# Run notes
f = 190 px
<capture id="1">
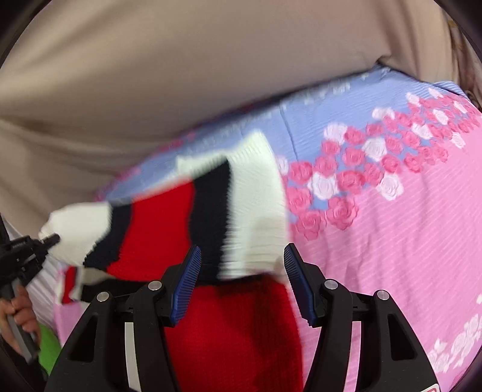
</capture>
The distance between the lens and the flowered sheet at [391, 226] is 0.147 metres.
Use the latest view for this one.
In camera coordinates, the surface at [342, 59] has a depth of 0.224 metres.
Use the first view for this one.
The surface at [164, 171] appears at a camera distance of 0.376 metres.
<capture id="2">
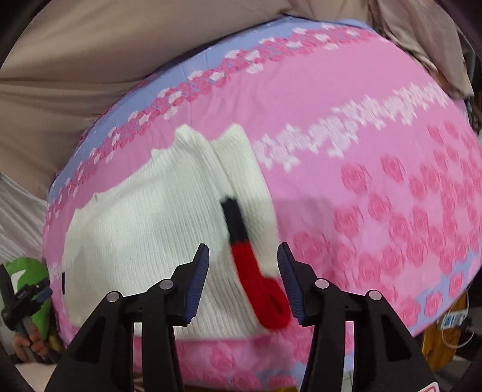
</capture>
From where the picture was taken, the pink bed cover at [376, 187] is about 0.169 metres away.
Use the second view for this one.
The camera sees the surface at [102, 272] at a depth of 0.241 metres.
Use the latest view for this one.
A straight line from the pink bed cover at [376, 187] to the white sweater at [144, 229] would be 0.300 metres long.
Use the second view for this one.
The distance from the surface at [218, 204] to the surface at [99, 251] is 0.253 metres.
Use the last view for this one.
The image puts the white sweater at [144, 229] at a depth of 0.231 metres.
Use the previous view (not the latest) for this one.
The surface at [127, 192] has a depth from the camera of 0.421 metres.
